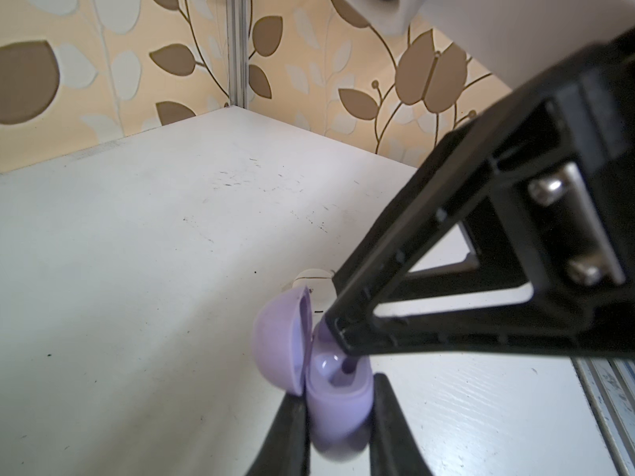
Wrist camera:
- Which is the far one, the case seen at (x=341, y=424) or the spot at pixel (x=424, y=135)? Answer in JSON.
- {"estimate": "spot at pixel (x=424, y=135)"}
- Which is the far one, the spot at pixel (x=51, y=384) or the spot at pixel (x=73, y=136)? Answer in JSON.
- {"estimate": "spot at pixel (x=73, y=136)"}
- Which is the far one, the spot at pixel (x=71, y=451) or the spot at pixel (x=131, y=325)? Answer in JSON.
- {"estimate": "spot at pixel (x=131, y=325)"}
